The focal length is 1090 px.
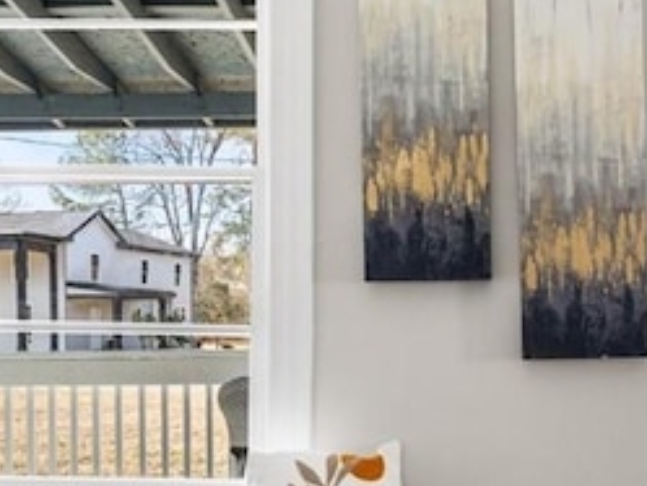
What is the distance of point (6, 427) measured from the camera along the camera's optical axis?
2.85m

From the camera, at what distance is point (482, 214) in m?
2.56

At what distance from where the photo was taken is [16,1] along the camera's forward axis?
2918mm

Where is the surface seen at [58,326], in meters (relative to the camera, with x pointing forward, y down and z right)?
(2.84, 0.21, -0.65)

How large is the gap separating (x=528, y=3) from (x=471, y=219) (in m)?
0.53

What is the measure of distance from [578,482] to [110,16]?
5.36ft

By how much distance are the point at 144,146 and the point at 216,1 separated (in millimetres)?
404

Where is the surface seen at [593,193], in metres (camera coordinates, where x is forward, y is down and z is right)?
(2.53, -0.12, 0.64)

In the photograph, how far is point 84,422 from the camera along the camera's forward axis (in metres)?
2.83

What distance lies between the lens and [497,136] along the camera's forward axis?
2617mm

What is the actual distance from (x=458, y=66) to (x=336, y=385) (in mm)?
821

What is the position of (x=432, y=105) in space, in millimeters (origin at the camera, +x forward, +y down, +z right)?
(2594, -325, 262)

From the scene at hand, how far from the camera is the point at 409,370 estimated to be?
2627 mm

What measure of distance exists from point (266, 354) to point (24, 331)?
0.62m

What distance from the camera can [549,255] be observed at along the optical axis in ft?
8.33

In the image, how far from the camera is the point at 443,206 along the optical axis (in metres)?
2.58

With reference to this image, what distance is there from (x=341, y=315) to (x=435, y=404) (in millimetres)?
312

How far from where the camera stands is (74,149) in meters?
2.87
